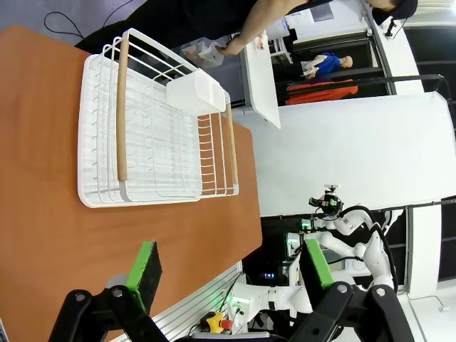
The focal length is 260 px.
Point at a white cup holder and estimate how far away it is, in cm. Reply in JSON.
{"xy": [197, 92], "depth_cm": 58.9}
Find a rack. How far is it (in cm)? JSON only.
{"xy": [153, 128], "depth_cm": 62.4}
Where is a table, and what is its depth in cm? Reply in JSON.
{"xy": [43, 214], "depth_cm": 34.1}
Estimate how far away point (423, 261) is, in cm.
240.2
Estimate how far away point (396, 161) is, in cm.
170.4
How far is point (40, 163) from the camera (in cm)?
34.7
